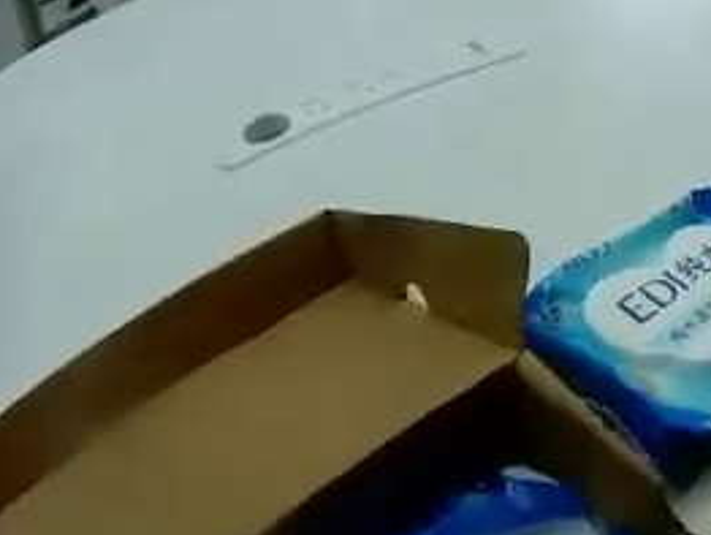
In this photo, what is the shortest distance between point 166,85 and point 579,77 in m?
0.410

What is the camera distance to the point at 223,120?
1.587 ft

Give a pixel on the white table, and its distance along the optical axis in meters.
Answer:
(234, 191), 0.411 meters

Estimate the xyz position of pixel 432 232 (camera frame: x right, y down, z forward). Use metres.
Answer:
(0.030, -0.014, 0.223)

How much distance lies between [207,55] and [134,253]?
0.981ft

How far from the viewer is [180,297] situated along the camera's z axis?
0.280 m

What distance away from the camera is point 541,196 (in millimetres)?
360

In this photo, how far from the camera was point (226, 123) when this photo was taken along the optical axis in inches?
18.94

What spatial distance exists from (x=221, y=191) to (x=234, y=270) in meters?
0.143

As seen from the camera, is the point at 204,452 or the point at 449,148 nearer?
the point at 204,452

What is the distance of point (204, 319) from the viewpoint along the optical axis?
11.27 inches

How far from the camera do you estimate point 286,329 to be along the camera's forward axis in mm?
286

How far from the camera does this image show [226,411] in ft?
0.764

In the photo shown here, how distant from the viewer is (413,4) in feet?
2.020

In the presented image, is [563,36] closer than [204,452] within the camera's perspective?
No

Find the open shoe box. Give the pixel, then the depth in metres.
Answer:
[207,530], 0.163 metres

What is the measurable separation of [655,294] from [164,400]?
0.806 feet

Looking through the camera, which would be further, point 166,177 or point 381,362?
point 166,177

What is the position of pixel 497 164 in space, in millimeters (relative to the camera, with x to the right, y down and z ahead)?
(97, -73, 388)
